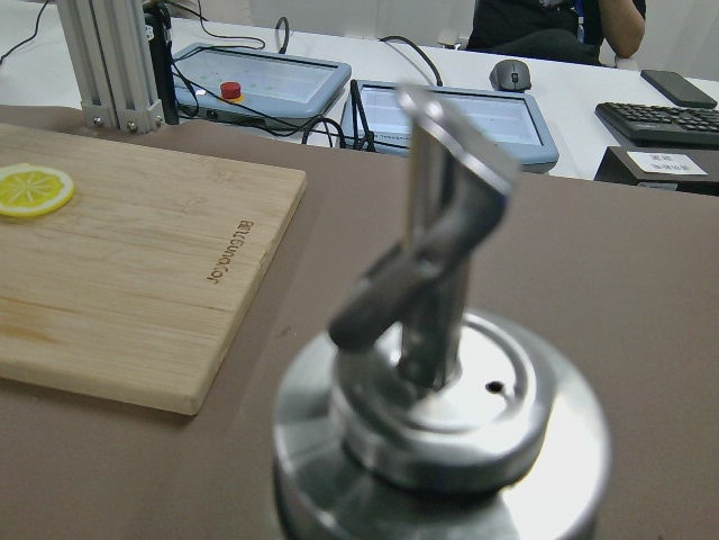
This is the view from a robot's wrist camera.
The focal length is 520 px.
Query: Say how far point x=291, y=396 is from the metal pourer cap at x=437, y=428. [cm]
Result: 6.0 cm
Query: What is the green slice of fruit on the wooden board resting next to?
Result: The fruit slice on the board is yellow, not green, and it lies by itself near the left edge of the photo.
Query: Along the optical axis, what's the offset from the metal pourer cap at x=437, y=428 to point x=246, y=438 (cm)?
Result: 11.0 cm
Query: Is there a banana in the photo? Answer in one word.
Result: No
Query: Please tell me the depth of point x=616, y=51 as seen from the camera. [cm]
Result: 149.5 cm
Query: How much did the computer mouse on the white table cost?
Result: The photo can't show that.
